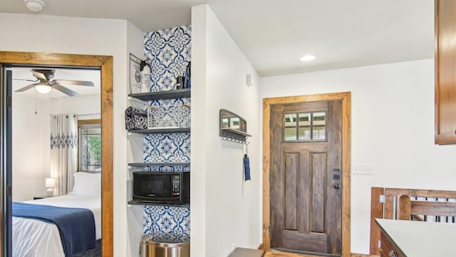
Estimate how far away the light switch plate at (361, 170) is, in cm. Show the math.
Opposite edges: (351, 170), (372, 170)
Real span ~ 26.1 cm
Span in the image = 372 - 351 = 21 px
Focal length ~ 330 px
Depth = focal length * real span / span in the image = 330 * 26.1 / 21 = 410.1 cm
